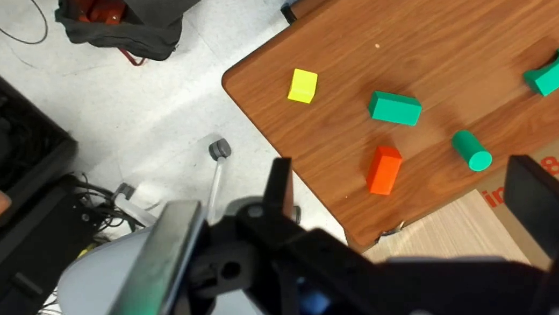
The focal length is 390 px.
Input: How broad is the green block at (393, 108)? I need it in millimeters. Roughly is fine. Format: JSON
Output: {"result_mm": 36}
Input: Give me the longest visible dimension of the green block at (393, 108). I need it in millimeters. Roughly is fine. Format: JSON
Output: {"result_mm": 66}
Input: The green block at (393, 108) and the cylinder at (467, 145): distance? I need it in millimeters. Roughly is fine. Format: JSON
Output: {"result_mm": 122}
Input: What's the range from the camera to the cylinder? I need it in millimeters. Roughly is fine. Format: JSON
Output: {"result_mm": 540}
